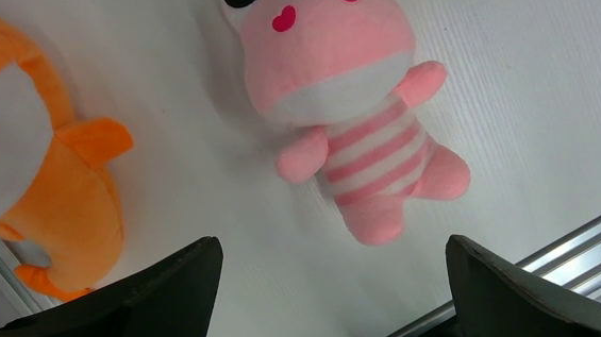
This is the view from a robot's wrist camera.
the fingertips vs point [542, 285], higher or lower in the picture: Higher.
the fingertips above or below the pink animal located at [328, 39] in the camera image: Below.
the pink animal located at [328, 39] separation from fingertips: 13.4 cm.
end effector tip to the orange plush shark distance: 19.1 cm.
